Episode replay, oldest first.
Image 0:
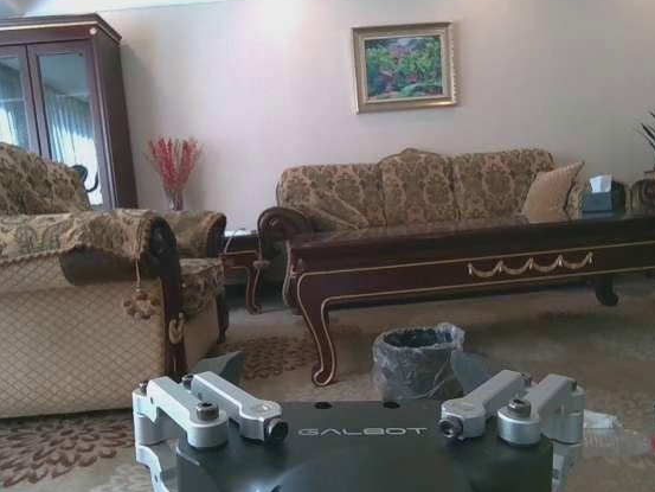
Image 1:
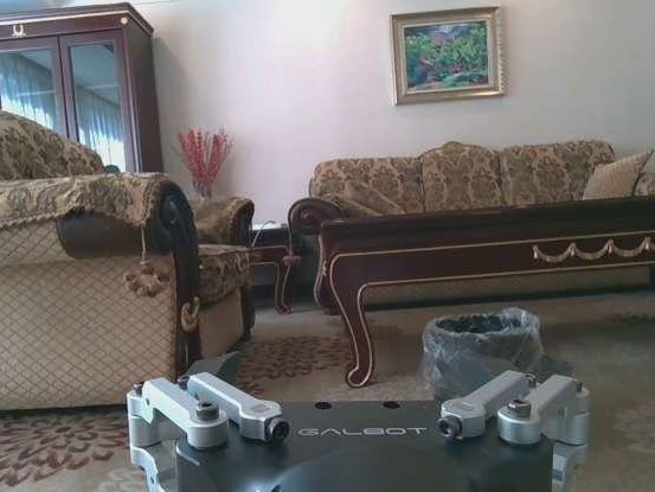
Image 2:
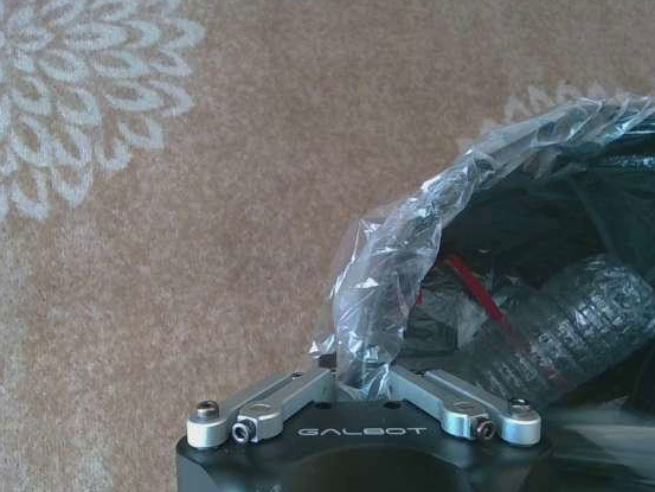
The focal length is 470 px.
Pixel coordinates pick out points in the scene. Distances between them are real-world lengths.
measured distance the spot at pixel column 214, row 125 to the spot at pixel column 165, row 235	0.14 m
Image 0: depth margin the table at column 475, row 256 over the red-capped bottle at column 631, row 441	0.51 m
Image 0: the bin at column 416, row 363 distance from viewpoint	1.12 m
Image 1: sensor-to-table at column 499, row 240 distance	1.35 m
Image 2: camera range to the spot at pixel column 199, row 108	0.52 m
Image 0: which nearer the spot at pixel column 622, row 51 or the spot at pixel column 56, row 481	the spot at pixel column 56, row 481
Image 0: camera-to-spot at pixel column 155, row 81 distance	3.52 m
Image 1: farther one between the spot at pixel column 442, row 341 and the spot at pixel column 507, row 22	the spot at pixel column 507, row 22
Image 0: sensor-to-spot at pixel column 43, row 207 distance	1.70 m
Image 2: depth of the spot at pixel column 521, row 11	0.63 m
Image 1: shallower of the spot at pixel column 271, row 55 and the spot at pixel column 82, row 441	the spot at pixel column 82, row 441
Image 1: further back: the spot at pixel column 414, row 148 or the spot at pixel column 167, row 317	the spot at pixel column 414, row 148
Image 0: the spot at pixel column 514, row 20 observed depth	3.61 m
